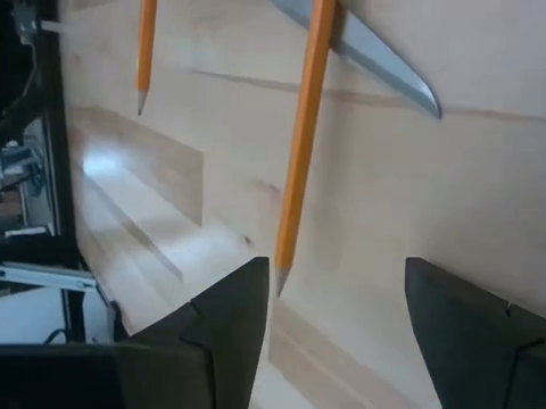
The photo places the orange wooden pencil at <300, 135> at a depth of 12.5 cm.
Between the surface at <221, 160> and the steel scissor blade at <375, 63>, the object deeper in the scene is the surface at <221, 160>.
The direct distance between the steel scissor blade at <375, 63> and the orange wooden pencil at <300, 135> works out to 3.3 cm.
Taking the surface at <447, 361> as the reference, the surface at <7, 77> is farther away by 78.1 cm.
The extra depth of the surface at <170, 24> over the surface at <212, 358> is 16.7 cm.
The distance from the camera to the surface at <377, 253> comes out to 12.3 cm.
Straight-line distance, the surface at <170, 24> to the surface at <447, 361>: 23.1 cm.
